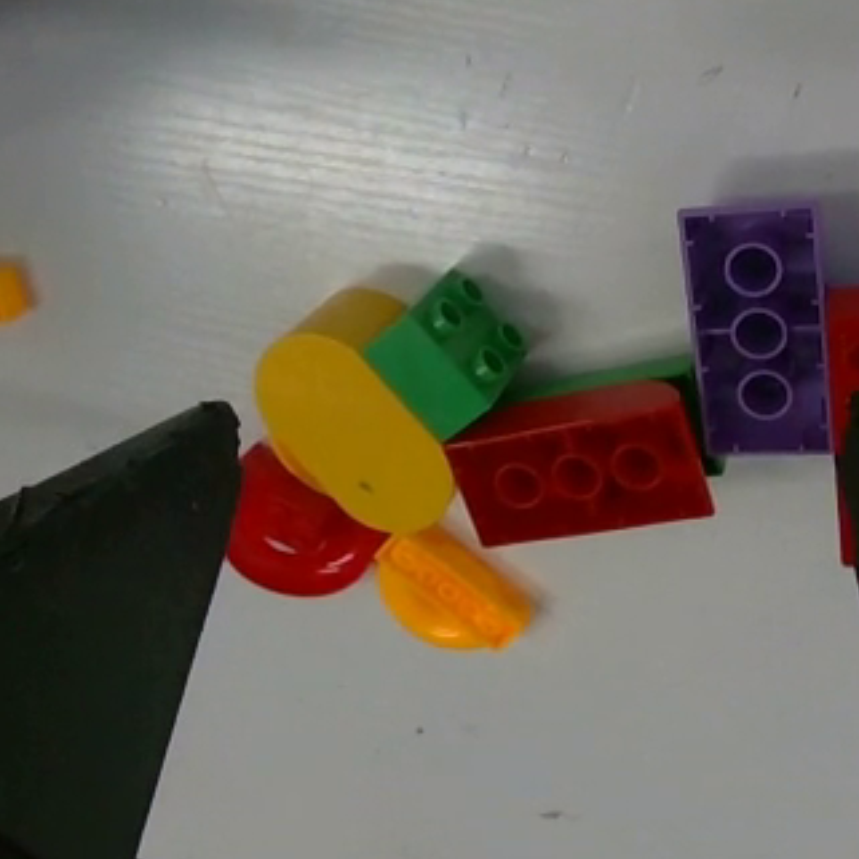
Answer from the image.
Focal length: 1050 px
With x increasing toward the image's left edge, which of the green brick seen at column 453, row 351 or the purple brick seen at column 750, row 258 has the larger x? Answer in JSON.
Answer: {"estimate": "the green brick"}
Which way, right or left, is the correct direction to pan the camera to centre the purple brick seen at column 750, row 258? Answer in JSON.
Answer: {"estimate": "right"}
